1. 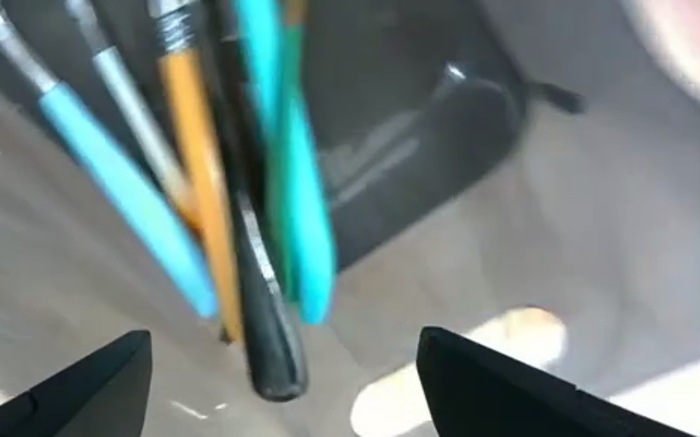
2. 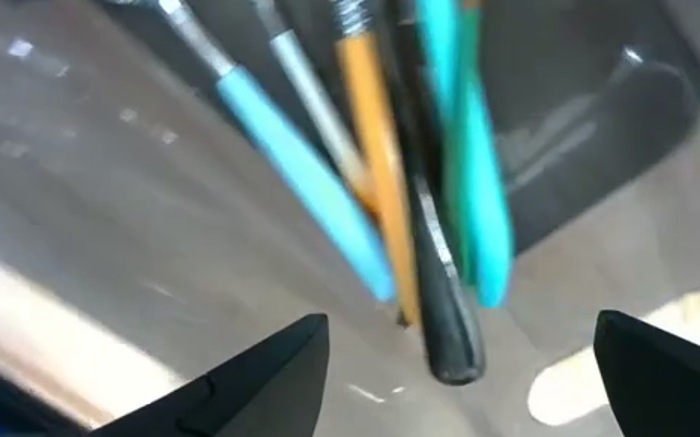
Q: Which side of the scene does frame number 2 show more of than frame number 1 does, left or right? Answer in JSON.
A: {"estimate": "left"}
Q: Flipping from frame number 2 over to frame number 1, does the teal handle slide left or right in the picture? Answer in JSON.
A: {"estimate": "left"}
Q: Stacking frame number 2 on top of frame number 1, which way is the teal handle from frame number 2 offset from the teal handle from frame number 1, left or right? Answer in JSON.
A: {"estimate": "right"}
